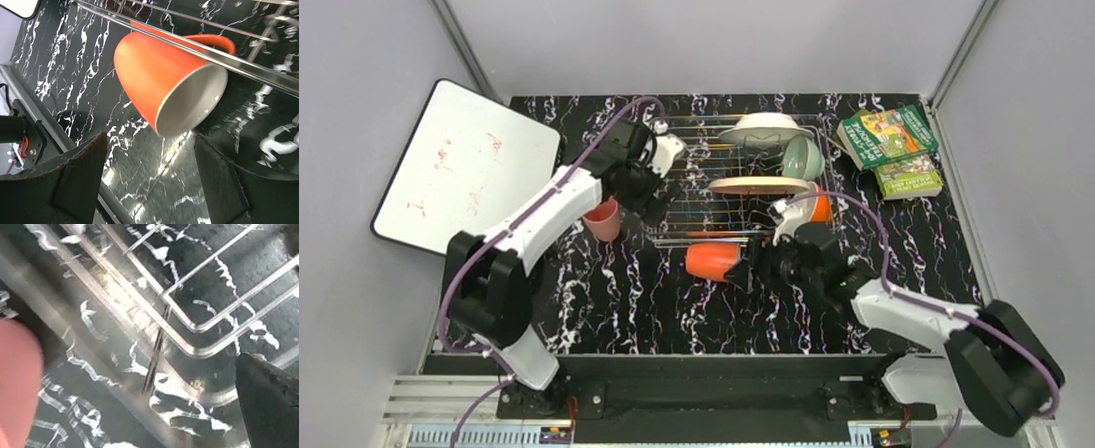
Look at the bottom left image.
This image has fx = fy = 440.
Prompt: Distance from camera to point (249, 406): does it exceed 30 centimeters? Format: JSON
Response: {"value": false}

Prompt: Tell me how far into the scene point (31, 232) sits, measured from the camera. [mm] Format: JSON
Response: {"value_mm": 246}

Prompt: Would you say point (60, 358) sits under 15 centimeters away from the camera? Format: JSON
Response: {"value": false}

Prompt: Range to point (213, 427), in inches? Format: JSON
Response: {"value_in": 11.6}

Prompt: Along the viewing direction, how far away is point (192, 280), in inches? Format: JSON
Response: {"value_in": 10.1}

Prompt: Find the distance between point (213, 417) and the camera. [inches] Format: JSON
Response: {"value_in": 11.5}

